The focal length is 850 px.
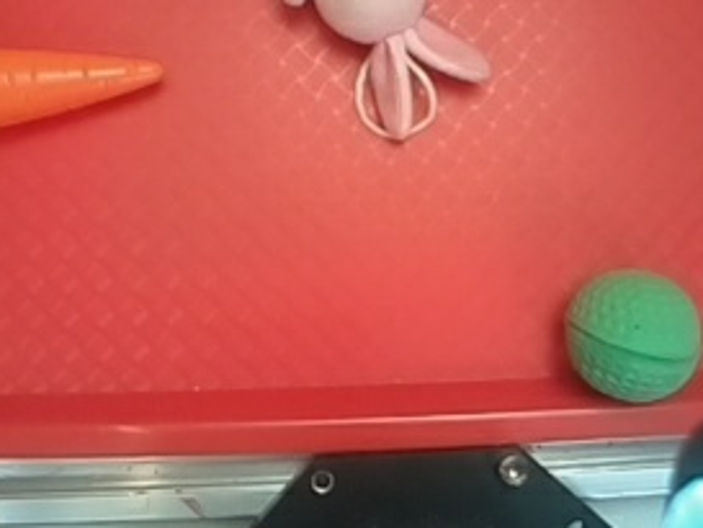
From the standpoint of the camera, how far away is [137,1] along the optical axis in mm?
281

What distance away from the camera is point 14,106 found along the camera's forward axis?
10.36 inches

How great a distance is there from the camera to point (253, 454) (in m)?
0.281

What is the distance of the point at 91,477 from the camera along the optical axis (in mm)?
282

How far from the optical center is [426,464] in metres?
0.272

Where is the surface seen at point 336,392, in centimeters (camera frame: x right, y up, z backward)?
(-0.5, -4.2, -27.9)

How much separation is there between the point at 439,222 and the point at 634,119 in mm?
75

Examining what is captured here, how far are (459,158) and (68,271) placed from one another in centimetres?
13.5

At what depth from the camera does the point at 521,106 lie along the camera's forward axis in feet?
0.923

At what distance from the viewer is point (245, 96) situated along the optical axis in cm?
28.1

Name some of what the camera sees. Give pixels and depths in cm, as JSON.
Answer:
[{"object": "green ball", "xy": [632, 338], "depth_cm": 26.0}, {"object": "red tray", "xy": [346, 343], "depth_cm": 28.2}]

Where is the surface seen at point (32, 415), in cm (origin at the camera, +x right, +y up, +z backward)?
(-10.2, -4.9, -27.4)

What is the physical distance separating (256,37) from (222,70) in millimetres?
16

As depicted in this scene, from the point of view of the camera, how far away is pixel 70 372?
0.281 m

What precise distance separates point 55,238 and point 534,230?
159 mm
